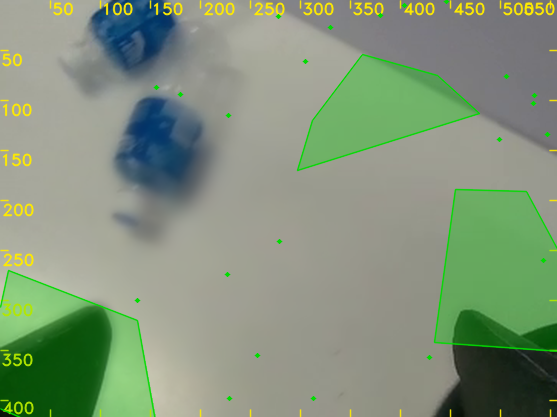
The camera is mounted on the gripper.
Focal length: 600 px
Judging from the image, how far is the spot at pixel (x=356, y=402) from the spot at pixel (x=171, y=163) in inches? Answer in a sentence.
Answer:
The Euclidean distance from the spot at pixel (x=356, y=402) to the spot at pixel (x=171, y=163) measures 10.3 inches.
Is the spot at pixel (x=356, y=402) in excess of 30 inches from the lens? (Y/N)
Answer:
N
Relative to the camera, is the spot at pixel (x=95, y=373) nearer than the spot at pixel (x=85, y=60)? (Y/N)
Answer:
Y
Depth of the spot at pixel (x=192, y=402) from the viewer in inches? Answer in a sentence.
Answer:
Measured from the camera, the spot at pixel (x=192, y=402) is 19.4 inches away.
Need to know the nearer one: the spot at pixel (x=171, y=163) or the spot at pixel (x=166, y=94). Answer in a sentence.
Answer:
When the spot at pixel (x=171, y=163) and the spot at pixel (x=166, y=94) are compared by distance to the camera, the closer is the spot at pixel (x=171, y=163).
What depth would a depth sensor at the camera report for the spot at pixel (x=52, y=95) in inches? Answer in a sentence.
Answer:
In this image, the depth of the spot at pixel (x=52, y=95) is roughly 24.8 inches.
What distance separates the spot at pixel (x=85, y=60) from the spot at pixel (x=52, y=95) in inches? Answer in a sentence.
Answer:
The straight-line distance between the spot at pixel (x=85, y=60) and the spot at pixel (x=52, y=95) is 2.3 inches.
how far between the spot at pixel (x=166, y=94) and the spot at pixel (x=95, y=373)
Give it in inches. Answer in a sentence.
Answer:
Measured point to point, the spot at pixel (x=166, y=94) and the spot at pixel (x=95, y=373) are 20.0 inches apart.
